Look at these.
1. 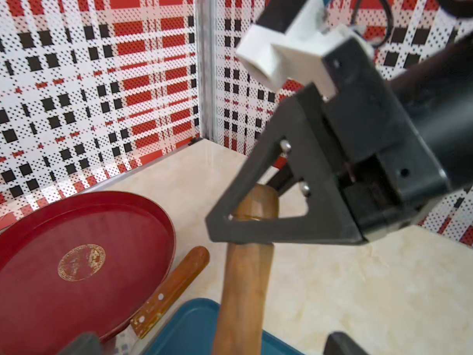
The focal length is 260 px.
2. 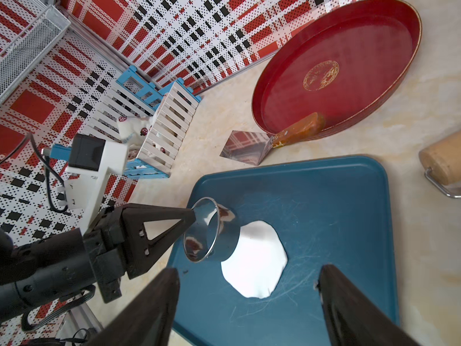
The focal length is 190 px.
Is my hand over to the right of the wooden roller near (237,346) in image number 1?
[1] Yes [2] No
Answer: [2]
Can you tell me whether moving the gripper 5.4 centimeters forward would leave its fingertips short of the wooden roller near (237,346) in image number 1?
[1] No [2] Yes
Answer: [1]
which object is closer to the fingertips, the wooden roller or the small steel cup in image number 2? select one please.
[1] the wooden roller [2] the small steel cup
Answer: [2]
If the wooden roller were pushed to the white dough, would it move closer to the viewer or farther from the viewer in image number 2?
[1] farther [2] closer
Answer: [1]
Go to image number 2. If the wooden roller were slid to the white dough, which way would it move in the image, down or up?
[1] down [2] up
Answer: [1]
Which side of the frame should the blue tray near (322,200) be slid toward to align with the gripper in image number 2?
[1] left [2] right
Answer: [1]
